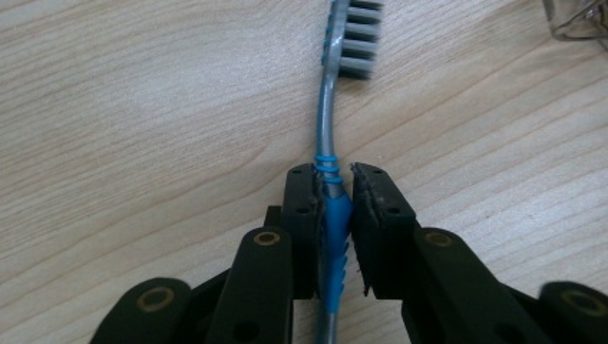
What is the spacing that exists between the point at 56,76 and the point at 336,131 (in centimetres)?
10.3

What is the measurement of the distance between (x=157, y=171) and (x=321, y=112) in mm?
64

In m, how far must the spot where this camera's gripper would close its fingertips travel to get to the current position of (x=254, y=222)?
0.030

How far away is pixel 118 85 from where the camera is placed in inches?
4.39

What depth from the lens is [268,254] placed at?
65mm

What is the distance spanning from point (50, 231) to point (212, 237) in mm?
60

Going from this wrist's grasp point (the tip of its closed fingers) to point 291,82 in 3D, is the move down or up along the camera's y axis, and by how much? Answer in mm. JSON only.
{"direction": "up", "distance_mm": 39}

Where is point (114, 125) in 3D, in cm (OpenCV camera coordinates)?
(-6.8, -1.7, 11.2)

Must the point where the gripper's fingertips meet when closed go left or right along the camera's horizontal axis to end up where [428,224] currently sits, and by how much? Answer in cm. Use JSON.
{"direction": "right", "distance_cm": 3.4}

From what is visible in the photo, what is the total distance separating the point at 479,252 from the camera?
0.110 m

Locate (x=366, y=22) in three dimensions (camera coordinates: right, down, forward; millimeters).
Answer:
(18, -43, 88)

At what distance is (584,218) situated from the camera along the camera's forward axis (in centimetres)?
11.0

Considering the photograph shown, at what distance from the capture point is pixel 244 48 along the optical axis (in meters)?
0.111

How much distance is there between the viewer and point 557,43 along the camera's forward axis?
4.32 inches

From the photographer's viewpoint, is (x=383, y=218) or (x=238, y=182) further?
(x=238, y=182)

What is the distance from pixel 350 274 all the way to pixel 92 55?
121mm

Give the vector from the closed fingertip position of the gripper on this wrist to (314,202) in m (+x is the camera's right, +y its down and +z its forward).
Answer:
(-0.008, 0.001, -0.037)

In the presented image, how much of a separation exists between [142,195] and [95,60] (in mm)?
52

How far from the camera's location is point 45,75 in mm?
112

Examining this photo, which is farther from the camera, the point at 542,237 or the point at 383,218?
the point at 542,237

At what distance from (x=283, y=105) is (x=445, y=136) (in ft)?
0.193

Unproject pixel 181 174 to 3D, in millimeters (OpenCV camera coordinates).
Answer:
(-44, 1, 112)

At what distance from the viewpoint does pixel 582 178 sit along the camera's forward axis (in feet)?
0.360

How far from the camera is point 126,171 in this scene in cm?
11.2
